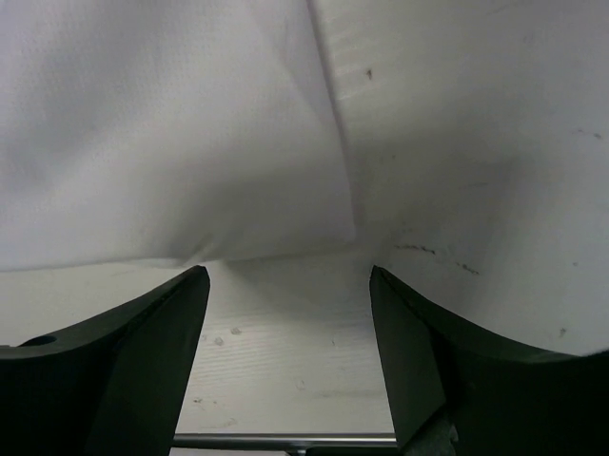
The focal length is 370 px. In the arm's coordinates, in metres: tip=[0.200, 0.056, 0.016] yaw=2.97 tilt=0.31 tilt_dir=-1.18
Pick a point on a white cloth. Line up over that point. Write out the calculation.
White cloth: pixel (169, 138)
Where the gripper would land: (292, 262)
Gap right in the image: about -0.043 m
Gap up in the image: about 0.052 m
Image right, in the arm's axes = (cos(yaw), sin(yaw)) = (cos(2.97), sin(2.97)) = (-0.985, 0.171)
Image up, in the arm's axes = (-sin(yaw), cos(yaw)) = (-0.171, -0.985)
Move = gap right * image right + gap up * image up = -0.043 * (-0.985, 0.171) + 0.052 * (-0.171, -0.985) = (0.033, -0.059) m
New position = tip + move = (0.200, 0.056) + (0.033, -0.059) = (0.233, -0.003) m
Distance to move = sqrt(0.033^2 + (-0.059)^2) = 0.068 m
Lined up to begin with (within 0.02 m)? 0.068 >= 0.02, so no
